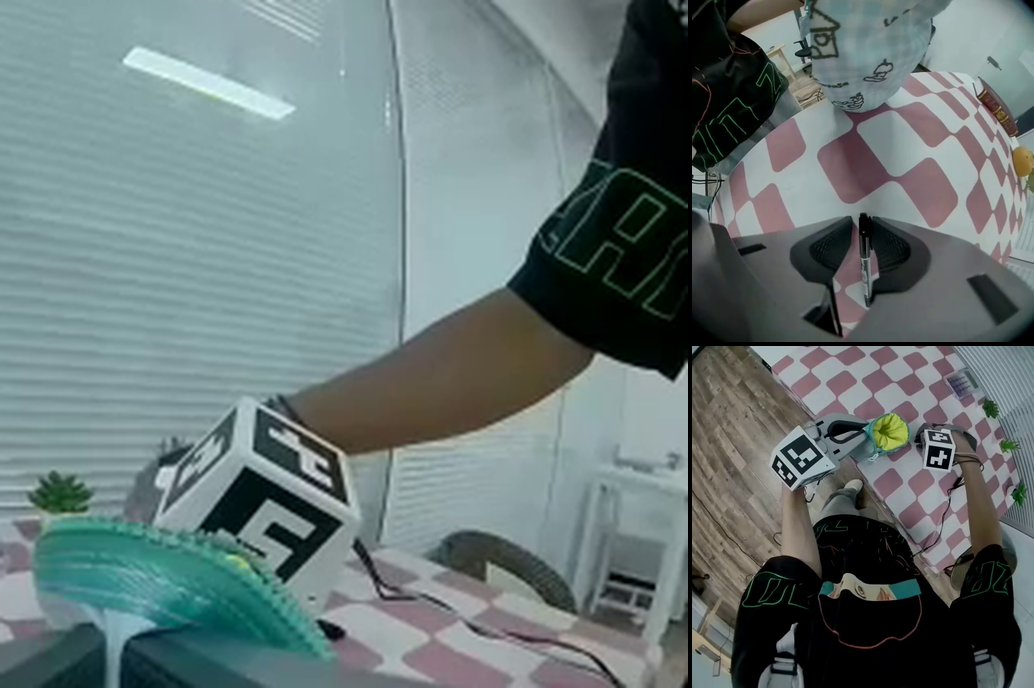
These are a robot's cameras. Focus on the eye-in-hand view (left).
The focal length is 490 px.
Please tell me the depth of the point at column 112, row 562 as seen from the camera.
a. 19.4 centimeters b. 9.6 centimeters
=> b. 9.6 centimeters
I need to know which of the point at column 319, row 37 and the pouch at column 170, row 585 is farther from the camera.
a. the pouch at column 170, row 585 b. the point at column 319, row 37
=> b. the point at column 319, row 37
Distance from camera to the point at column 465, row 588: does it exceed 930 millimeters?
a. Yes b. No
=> b. No
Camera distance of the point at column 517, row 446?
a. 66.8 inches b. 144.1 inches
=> a. 66.8 inches
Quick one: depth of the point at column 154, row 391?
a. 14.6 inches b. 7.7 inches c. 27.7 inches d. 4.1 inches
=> c. 27.7 inches
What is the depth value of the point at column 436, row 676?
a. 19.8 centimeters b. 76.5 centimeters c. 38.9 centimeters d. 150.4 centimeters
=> c. 38.9 centimeters
